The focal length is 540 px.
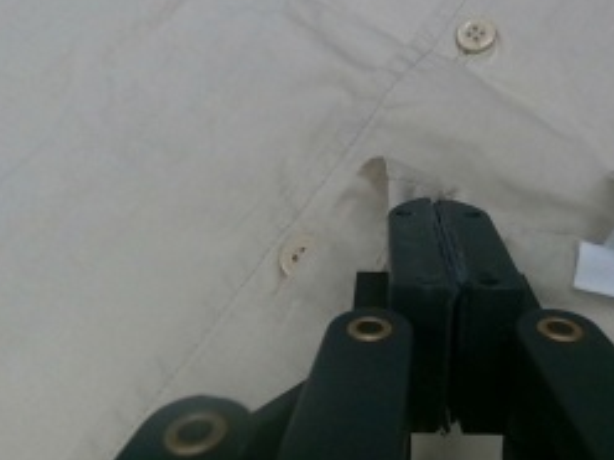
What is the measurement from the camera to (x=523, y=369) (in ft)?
0.221

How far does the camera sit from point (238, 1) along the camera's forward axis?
0.155m

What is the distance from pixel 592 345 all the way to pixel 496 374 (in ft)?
0.050

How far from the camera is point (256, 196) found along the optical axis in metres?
0.130

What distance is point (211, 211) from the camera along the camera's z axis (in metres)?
0.131

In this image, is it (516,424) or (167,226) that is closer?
(516,424)

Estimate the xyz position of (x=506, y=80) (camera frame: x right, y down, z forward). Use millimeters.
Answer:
(52, -39, 132)

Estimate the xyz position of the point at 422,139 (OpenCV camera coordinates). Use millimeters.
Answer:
(28, -22, 128)

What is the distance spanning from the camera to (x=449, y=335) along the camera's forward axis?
0.077 metres

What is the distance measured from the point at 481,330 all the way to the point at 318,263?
51 millimetres

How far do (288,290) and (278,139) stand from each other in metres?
0.039

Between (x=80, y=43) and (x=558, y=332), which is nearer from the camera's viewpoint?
(x=558, y=332)

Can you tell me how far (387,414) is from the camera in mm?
57

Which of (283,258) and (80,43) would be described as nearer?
(283,258)

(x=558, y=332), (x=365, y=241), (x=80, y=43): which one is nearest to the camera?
(x=558, y=332)

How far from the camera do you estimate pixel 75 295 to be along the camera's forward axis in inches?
5.12

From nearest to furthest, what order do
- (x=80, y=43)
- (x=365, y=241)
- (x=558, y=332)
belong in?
1. (x=558, y=332)
2. (x=365, y=241)
3. (x=80, y=43)

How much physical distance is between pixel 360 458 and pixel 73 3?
0.159m

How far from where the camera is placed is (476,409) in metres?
0.078

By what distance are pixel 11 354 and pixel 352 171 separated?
85 millimetres

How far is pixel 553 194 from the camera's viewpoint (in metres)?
0.118

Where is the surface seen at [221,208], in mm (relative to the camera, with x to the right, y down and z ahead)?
(-20, -5, 131)

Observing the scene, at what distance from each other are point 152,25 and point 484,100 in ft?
0.310
